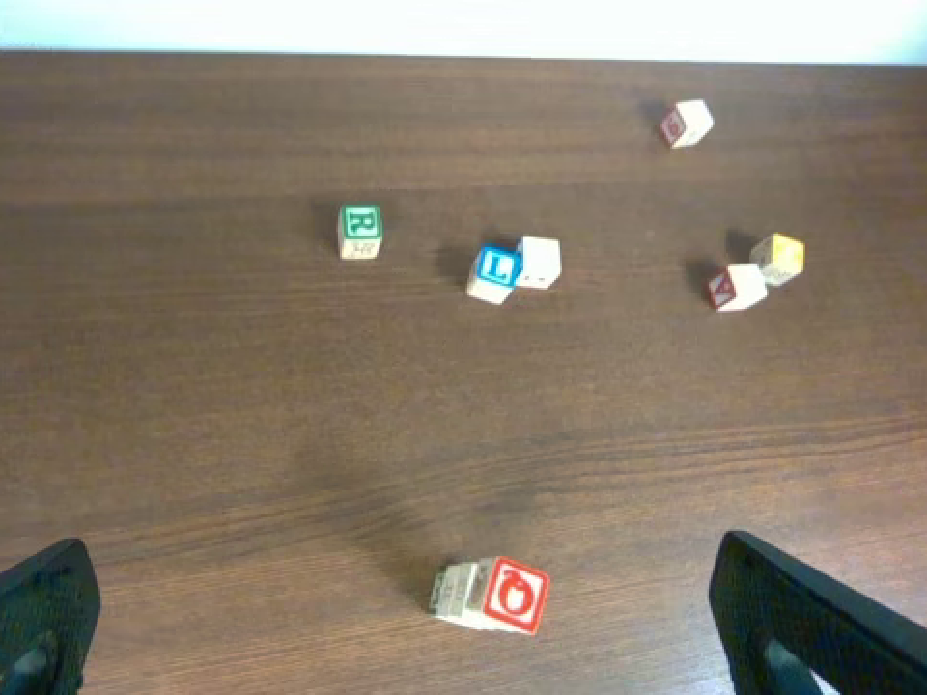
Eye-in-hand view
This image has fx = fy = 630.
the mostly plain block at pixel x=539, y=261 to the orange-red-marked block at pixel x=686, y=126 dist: 9.1 inches
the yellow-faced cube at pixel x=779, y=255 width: 1.7 inches
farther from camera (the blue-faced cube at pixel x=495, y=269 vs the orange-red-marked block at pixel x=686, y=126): the orange-red-marked block
